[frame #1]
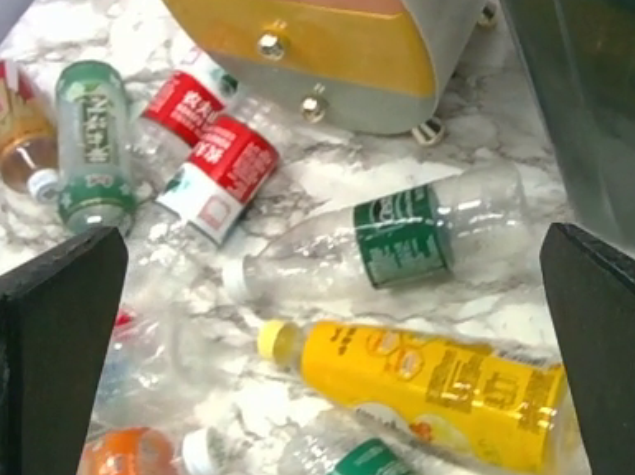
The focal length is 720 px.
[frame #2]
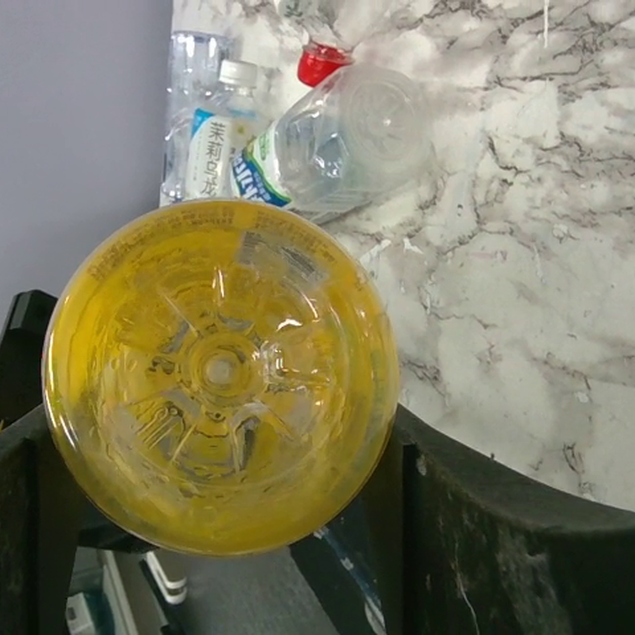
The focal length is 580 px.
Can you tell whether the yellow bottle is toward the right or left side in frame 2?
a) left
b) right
a
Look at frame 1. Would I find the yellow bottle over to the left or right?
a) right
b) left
a
